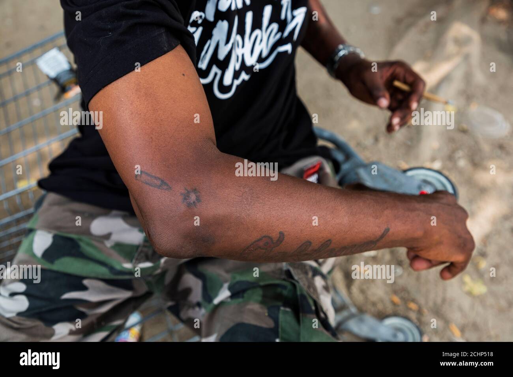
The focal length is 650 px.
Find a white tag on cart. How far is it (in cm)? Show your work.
Pixel: (53, 63)
Edges: (36, 63), (68, 62)
Apparent size = sqrt((68 - 36)^2 + (63 - 62)^2) = 32 px
Actual size ≈ 5.3 cm
Distance from the camera = focal length * actual size / apparent size = 650 * 5.3 / 32 = 107.7 cm
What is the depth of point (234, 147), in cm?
79.7
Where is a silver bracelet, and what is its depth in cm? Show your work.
Pixel: (339, 56)
Edges: (326, 68), (354, 47)
Apparent size = sqrt((354 - 326)^2 + (68 - 47)^2) = 35 px
Actual size ≈ 5.4 cm
Distance from the camera = focal length * actual size / apparent size = 650 * 5.4 / 35 = 100.3 cm
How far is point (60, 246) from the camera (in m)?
0.79
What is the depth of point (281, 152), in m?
0.85
